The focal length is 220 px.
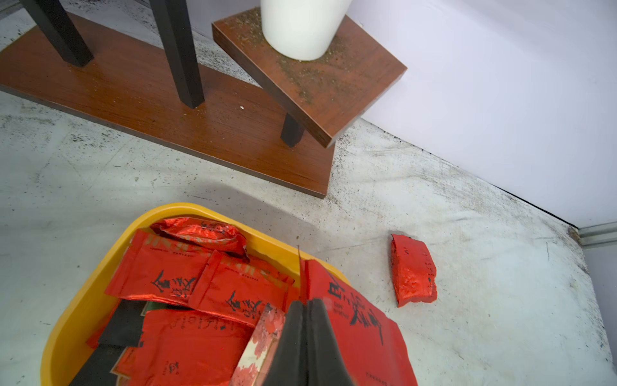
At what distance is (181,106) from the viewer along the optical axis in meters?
0.321

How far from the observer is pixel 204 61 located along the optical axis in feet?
1.259

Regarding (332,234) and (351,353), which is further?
(332,234)

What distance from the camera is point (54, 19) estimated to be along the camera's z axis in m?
0.255

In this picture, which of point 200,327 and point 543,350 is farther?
point 543,350

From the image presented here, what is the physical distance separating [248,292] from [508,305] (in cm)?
42.3

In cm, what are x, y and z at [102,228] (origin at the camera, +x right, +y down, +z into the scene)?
(-23.4, 4.3, 25.0)

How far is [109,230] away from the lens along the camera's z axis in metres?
0.251

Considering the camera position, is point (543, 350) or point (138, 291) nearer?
point (138, 291)

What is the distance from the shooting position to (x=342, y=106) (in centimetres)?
19.6

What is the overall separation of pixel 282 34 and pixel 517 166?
0.490 m

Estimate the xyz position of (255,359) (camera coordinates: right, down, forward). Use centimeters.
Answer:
(-4.4, 14.1, 19.1)

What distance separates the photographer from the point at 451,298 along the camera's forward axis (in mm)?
334

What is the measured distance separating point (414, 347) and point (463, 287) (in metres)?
0.131

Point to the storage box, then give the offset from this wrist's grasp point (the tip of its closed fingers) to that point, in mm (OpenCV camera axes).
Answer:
[76, 317], offset (-185, 47, 80)

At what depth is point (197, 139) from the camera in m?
0.308

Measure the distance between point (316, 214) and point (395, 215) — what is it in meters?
0.140

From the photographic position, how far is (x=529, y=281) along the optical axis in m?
0.388
